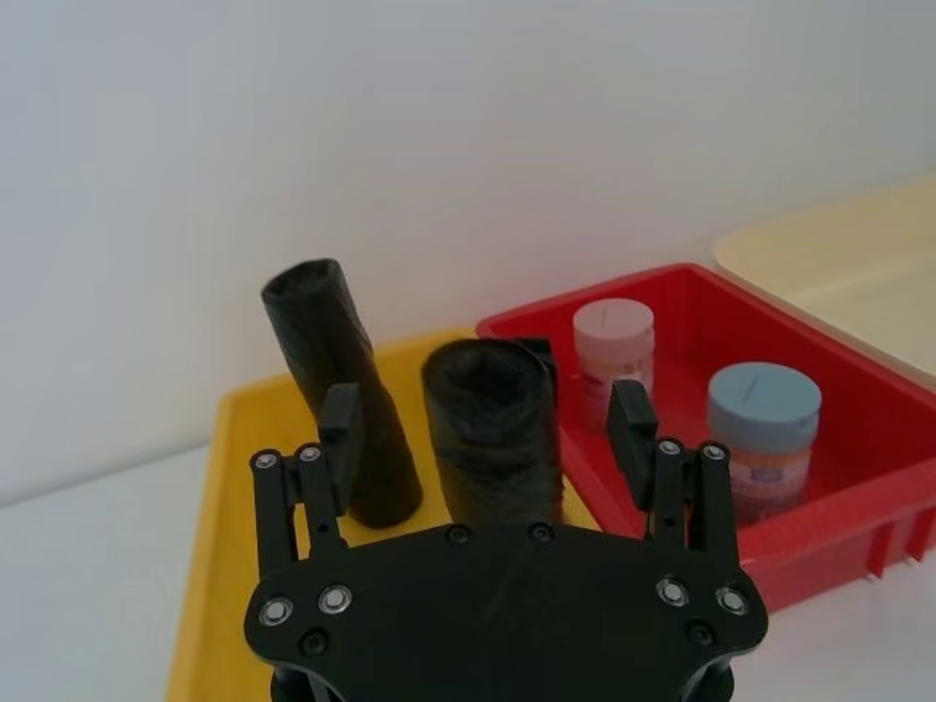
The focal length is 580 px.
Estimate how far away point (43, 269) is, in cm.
39.0
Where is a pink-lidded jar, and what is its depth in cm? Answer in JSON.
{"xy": [616, 342], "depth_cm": 36.7}
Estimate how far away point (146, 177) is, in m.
0.377
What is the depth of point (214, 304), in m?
0.436
